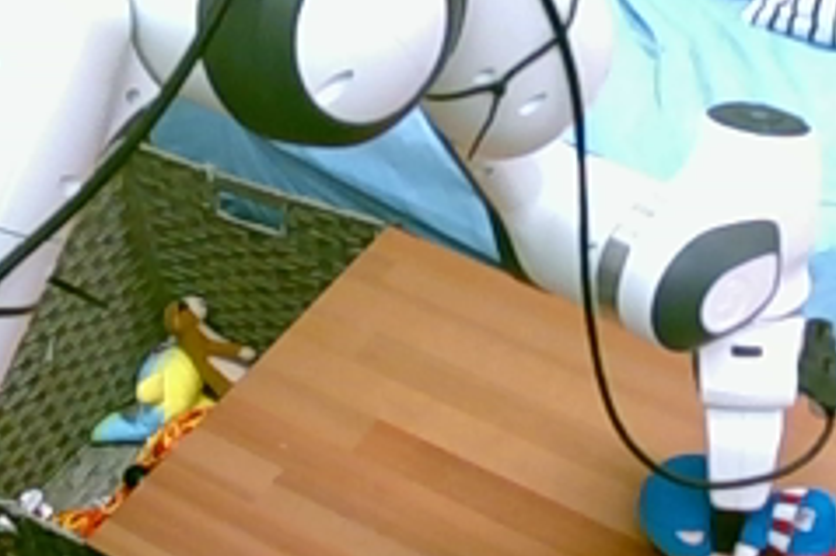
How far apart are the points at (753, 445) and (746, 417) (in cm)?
2.0
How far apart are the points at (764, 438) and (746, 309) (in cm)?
11.0
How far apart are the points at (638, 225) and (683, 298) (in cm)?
5.6
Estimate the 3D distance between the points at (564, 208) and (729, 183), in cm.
10.4
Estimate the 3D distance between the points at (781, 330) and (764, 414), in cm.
5.8
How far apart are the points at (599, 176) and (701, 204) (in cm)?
7.5
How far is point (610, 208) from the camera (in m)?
0.865
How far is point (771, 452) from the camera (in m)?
0.928
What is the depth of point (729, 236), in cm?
83.4
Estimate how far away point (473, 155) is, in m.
0.674
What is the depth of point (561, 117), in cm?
64.8
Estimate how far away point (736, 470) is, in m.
0.939
